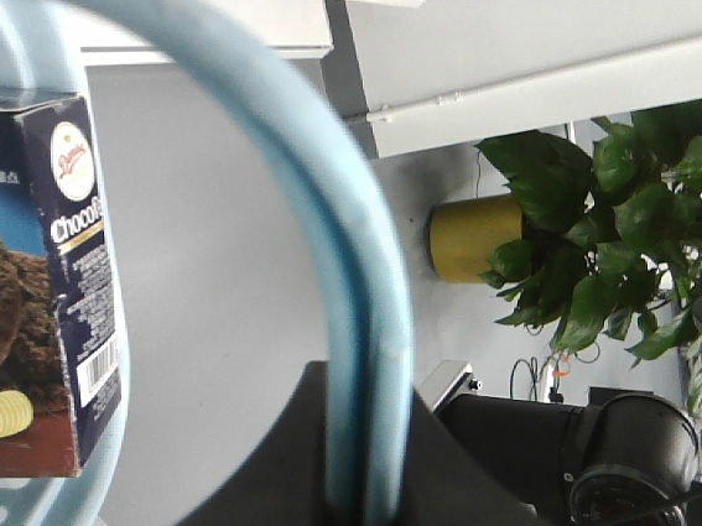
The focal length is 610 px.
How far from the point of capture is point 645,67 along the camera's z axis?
1.258 m

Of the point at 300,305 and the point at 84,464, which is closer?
the point at 84,464

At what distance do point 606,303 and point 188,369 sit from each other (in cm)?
111.0

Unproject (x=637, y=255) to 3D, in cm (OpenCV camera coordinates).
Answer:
(73.3, -1.9, 157.3)

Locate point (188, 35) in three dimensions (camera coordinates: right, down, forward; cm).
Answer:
(-2.0, -2.8, 7.5)

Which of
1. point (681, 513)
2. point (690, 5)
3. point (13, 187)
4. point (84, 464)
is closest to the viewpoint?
point (13, 187)

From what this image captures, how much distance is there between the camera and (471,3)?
1.415m

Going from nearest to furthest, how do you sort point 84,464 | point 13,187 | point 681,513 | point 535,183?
point 13,187
point 84,464
point 681,513
point 535,183

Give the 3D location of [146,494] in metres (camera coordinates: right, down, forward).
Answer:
(-0.368, 0.418, 1.120)

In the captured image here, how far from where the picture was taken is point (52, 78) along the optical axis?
206mm

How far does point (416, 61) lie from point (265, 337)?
2.562 ft

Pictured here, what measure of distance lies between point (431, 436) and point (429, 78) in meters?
1.528

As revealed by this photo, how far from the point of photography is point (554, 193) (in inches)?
68.50

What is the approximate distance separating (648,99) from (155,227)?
1035 millimetres

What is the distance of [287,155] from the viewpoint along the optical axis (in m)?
0.078

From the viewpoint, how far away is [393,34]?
1.544 metres

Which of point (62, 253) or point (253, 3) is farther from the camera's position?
point (253, 3)

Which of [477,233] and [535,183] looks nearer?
[535,183]

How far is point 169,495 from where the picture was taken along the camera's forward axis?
3.805ft

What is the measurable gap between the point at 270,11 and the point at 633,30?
747mm

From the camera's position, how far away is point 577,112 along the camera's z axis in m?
1.357

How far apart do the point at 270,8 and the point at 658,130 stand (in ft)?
3.361

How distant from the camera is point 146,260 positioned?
45.52 inches
